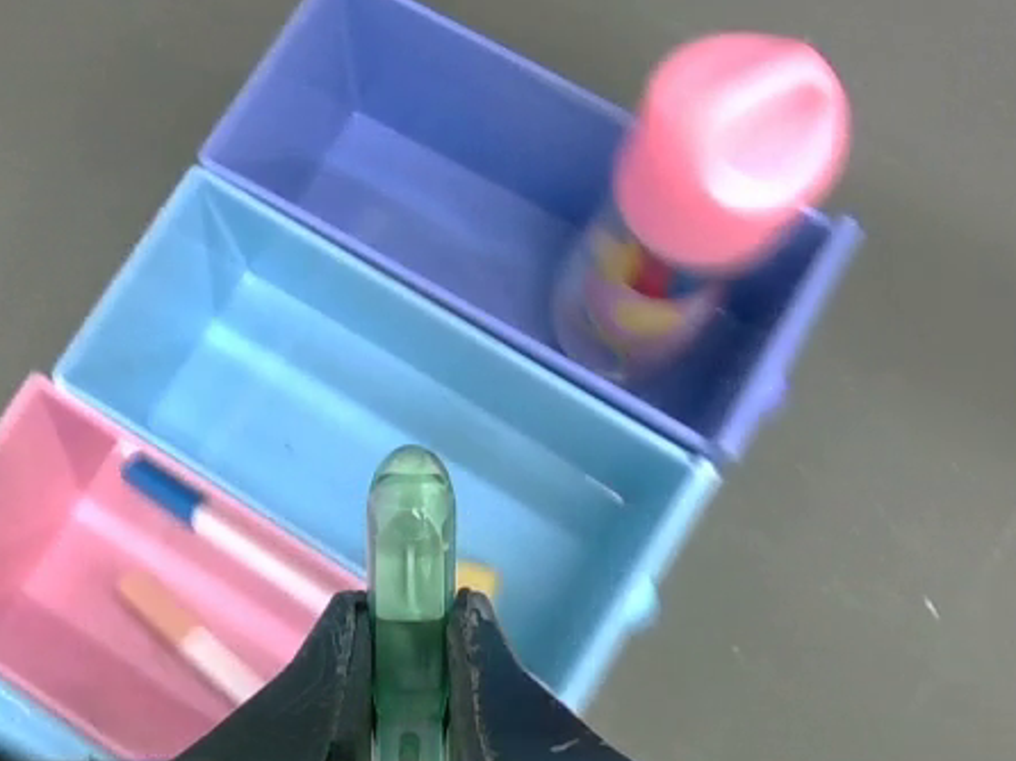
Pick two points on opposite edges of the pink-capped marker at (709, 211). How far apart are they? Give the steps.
Actual size ≈ 4.0 cm
Edges: (616, 168), (777, 243)
Apparent size = sqrt((777 - 616)^2 + (243 - 168)^2) = 178 px
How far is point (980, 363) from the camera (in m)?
0.30
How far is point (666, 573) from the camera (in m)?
0.30
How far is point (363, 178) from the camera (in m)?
0.32
